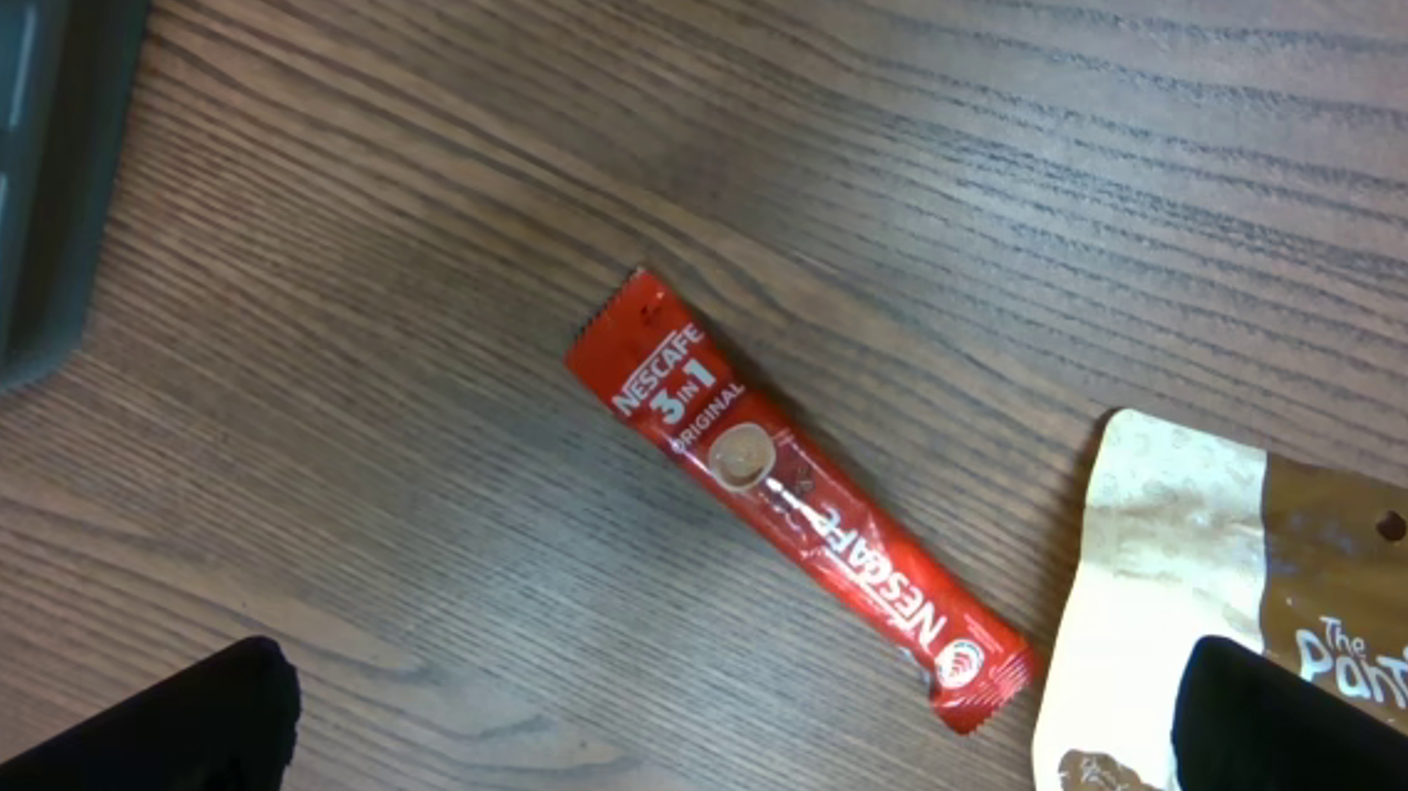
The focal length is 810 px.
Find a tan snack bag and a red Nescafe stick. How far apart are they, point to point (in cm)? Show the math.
Tan snack bag: pixel (1307, 561), depth ≈ 20.3 cm
Red Nescafe stick: pixel (648, 363), depth ≈ 20.9 cm
Difference across the image ≈ 17.6 cm
Depth difference = 20.9 - 20.3 = 0.6 cm
Distance = sqrt(difference across the image^2 + depth difference^2) = sqrt(17.6^2 + 0.6^2) = 17.6 cm
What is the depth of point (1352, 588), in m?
0.20
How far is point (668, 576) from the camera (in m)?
0.23
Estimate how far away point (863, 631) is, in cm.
23.5
